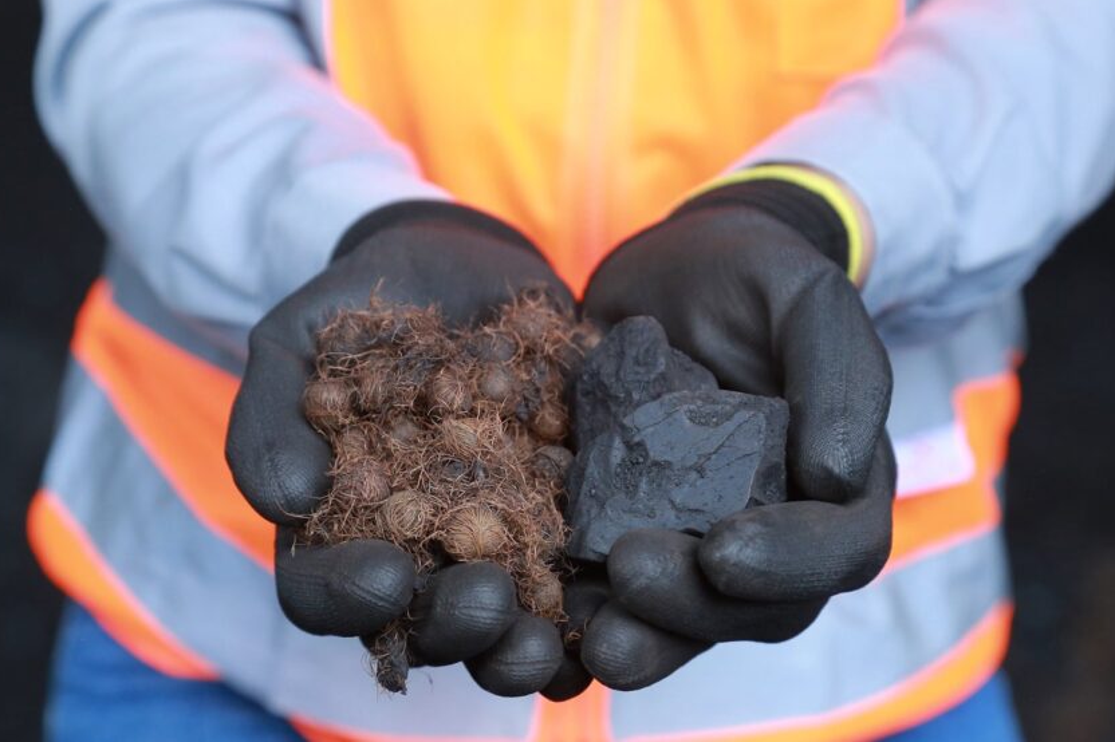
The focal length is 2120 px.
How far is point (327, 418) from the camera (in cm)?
67.9
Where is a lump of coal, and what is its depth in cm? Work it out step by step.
Position in the image: (665, 445)
Opposite edges: (576, 456), (785, 429)
Apparent size = √((785 - 576)² + (456 - 429)²) = 211 px
Physical size ≈ 6.9 cm
Depth = focal length × physical size / apparent size = 2120 × 6.9 / 211 = 69.3 cm
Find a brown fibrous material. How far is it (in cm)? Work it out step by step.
Position in the image: (449, 442)
Opposite edges: (402, 689), (438, 311)
Apparent size = √((438 - 402)² + (689 - 311)²) = 380 px
Physical size ≈ 12.7 cm
Depth = focal length × physical size / apparent size = 2120 × 12.7 / 380 = 70.9 cm
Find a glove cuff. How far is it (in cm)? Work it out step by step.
Position in the image: (428, 218)
Opposite edges: (342, 235), (520, 232)
Apparent size = √((520 - 342)² + (235 - 232)²) = 178 px
Physical size ≈ 6.2 cm
Depth = focal length × physical size / apparent size = 2120 × 6.2 / 178 = 73.8 cm
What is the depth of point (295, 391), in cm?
67.4
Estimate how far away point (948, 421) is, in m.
0.760
